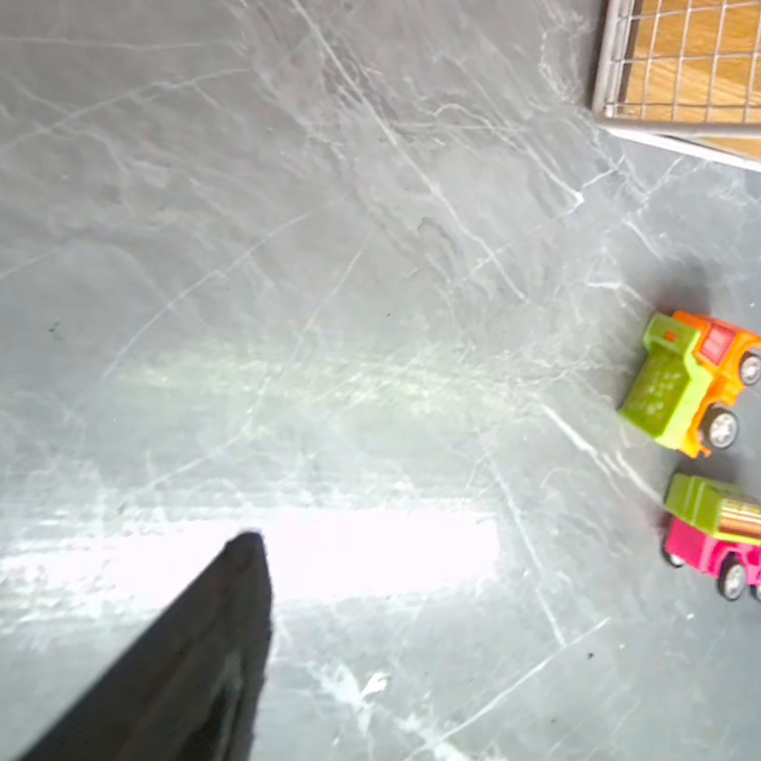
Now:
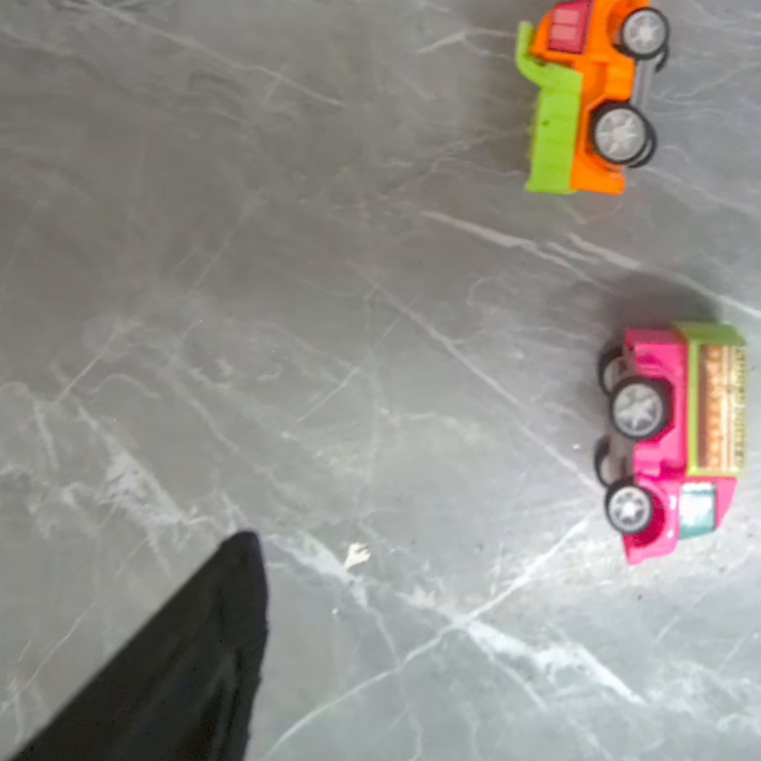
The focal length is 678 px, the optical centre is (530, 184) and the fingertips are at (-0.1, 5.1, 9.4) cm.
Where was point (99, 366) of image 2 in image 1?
[204, 466]
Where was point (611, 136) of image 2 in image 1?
[718, 429]
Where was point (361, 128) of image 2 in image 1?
[530, 324]
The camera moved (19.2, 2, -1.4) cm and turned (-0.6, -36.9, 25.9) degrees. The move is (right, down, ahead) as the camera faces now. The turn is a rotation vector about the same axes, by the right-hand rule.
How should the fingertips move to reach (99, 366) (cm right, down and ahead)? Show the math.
Match in image 1: (204, 466)
Lens distortion: small
With the camera's turn undone = (204, 466) rotated by (0.6, 36.9, -25.9) degrees = (799, 462)
Disparity in x = 799 - 99 = 700 px
Pixels from centre = 799 - 530 = 269 px
Depth = (focal length · move right - pixels from centre · move ahead) / disparity = (678 · 19.2 - 269 · (-1.4)) / 700 = (13017.6 - (-376.6)) / 700 = 13394.2 / 700 = 19.1 cm
Right of the camera ≈ -12.1 cm
Down from the camera ≈ 4.8 cm
Offset = (right, down, depth) - fingertips = (-12.1, 4.8, 19.1) - (-0.1, 5.1, 9.4) = (-12.0, -0.3, 9.7) cm
Between the fingers? no
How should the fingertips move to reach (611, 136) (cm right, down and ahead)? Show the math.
Match in image 1: (718, 429)
Lens distortion: small
With the camera's turn undone = (718, 429) rotated by (0.6, 36.9, -25.9) degrees = (1579, 260)
Disparity in x = 1579 - 611 = 968 px
Pixels from centre = 1579 - 530 = 1049 px
Depth = (focal length · move right - pixels from centre · move ahead) / disparity = (678 · 19.2 - 1049 · (-1.4)) / 968 = (13017.6 - (-1468.6)) / 968 = 14486.2 / 968 = 15.0 cm
Right of the camera = (x - centre x) · depth / focal length = (611 - 530) · 15.0 / 678 = 1.8 cm
Down from the camera = (y - centre y) · depth / focal length = (136 - 184) · 15.0 / 678 = -1.1 cm
Offset = (right, down, depth) - fingertips = (1.8, -1.1, 15.0) - (-0.1, 5.1, 9.4) = (1.9, -6.2, 5.6) cm
Between the fingers? no
